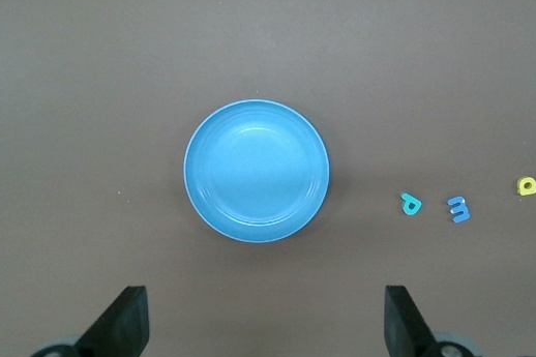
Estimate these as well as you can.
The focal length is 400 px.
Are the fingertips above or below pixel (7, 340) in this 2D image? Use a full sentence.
In the 2D image, the fingertips are above pixel (7, 340).
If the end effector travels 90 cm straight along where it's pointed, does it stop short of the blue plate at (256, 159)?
no
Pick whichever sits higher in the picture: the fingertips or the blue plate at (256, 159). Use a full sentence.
In the picture, the blue plate at (256, 159) appears higher than the fingertips.
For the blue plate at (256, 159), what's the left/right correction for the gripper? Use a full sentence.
To line the gripper up with the blue plate at (256, 159), it needs to move 0.04 m to the left.
